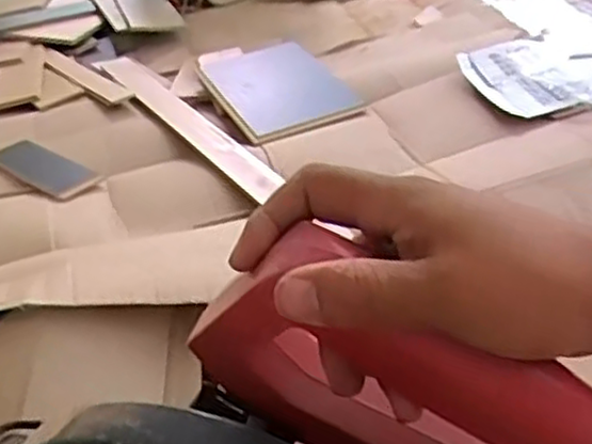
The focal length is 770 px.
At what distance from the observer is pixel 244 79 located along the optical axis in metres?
1.285

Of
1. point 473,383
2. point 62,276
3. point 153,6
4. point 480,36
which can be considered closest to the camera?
point 473,383

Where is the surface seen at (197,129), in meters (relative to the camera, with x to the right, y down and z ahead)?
(-0.150, -0.141, 1.175)

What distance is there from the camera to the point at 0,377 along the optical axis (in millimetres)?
720

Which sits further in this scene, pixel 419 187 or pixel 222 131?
pixel 222 131

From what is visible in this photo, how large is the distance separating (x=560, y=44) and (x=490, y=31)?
0.456 feet

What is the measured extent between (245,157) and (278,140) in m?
0.063

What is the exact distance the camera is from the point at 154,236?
3.233 ft

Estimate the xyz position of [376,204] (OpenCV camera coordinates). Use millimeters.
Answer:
(31, -7, 298)

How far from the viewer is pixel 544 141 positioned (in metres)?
1.033

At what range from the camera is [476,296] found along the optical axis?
0.888 feet

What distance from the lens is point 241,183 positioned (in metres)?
1.043

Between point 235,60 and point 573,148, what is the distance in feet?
1.903

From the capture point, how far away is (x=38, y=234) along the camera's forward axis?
99.3 centimetres

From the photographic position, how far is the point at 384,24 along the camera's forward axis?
1.526 metres

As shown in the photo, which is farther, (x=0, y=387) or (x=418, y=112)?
(x=418, y=112)

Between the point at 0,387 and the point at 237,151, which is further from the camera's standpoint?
the point at 237,151

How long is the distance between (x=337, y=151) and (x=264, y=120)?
22.5 centimetres

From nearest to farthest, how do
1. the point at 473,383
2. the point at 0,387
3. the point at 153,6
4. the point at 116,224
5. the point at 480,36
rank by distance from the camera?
the point at 473,383, the point at 0,387, the point at 116,224, the point at 480,36, the point at 153,6

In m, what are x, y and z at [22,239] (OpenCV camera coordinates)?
(-0.348, 0.022, 0.985)

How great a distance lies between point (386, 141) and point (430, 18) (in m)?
0.455

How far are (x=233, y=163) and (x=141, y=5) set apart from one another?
802 mm

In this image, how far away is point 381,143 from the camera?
113.1 centimetres
